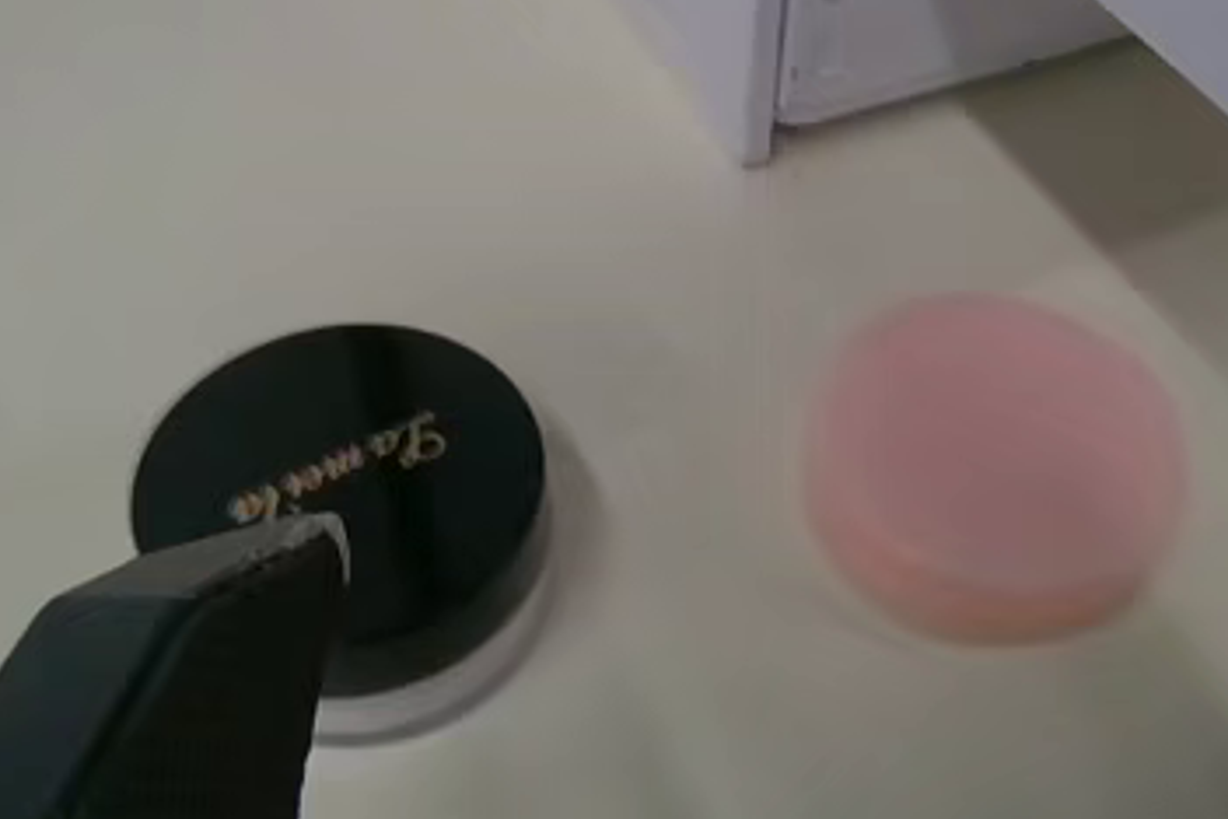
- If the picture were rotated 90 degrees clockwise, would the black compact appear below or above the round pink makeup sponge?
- above
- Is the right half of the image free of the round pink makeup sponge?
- no
